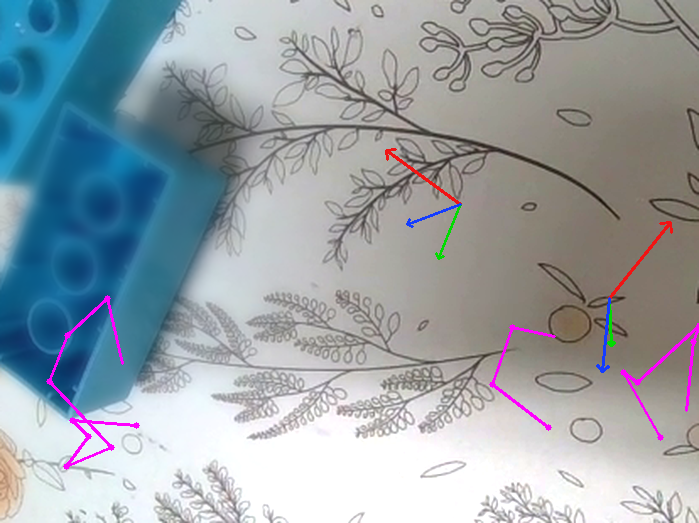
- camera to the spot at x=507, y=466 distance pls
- 5.5 inches
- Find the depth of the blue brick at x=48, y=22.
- 6.1 inches
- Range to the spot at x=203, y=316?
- 6.6 inches
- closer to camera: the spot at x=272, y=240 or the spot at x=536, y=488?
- the spot at x=536, y=488
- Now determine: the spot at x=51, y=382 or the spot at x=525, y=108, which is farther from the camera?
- the spot at x=51, y=382
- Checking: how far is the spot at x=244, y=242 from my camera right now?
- 6.3 inches
